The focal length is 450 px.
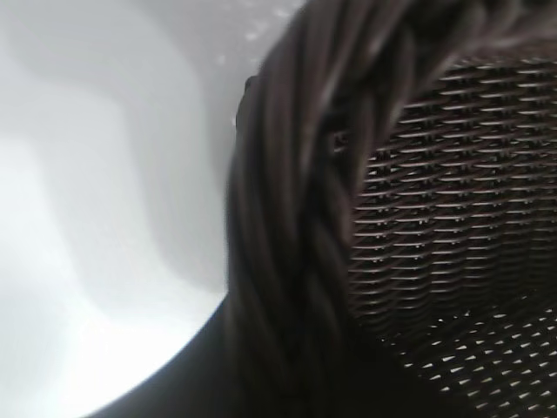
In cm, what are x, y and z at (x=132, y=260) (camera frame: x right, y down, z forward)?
(-6.2, 2.6, 18.4)

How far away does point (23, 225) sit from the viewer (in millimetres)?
165

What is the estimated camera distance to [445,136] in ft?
0.74

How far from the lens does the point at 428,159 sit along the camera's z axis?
0.23 meters

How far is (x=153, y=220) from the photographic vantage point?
18.2 centimetres

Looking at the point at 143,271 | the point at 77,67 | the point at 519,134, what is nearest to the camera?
the point at 77,67

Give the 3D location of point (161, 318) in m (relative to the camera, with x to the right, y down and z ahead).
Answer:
(-0.053, 0.052, 0.196)

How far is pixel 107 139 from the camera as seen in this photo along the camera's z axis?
0.17 m

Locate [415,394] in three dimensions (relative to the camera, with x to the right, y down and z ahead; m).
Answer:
(0.019, 0.028, 0.065)

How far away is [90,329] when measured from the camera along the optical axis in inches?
7.31

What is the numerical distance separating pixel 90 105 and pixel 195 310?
0.318 feet

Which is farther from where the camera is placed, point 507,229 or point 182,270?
point 507,229

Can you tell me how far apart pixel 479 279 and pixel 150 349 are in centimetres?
18.2

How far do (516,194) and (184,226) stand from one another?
18.1 cm

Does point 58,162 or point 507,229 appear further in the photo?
point 507,229

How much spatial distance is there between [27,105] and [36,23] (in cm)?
2.7

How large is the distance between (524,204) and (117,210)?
0.702 ft

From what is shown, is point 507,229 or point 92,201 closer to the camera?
point 92,201

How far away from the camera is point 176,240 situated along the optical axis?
7.42 inches

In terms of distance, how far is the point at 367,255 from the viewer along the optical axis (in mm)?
229

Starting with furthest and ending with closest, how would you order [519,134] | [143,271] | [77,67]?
[519,134]
[143,271]
[77,67]

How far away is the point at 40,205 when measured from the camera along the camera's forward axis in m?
0.17

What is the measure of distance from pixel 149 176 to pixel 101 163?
0.059ft
